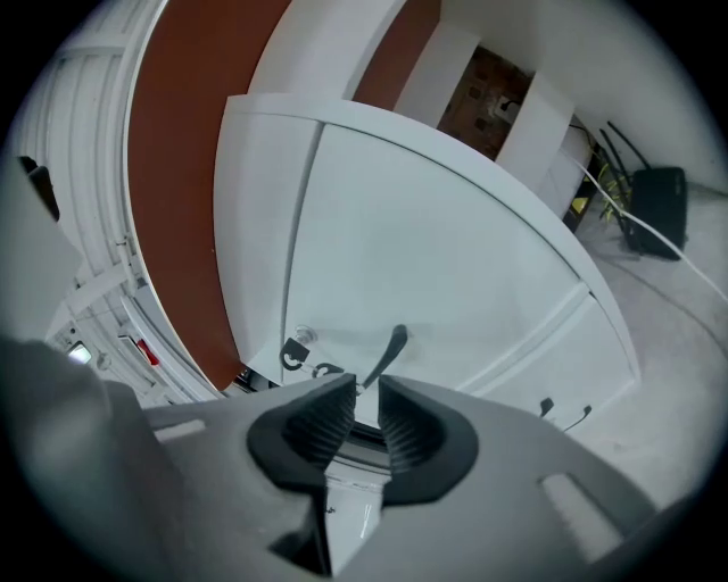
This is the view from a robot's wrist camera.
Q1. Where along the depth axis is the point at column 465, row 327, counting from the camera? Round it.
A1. 0.10 m.

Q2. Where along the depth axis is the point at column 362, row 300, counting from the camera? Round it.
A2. 0.11 m.

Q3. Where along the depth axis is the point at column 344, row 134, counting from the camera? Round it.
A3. 0.06 m.

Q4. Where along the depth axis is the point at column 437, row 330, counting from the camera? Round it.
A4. 0.11 m.

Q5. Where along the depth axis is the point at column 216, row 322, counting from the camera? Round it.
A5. 0.16 m.

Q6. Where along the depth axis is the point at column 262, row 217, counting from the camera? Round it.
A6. 0.09 m.

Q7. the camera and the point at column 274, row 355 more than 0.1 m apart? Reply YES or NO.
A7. YES.

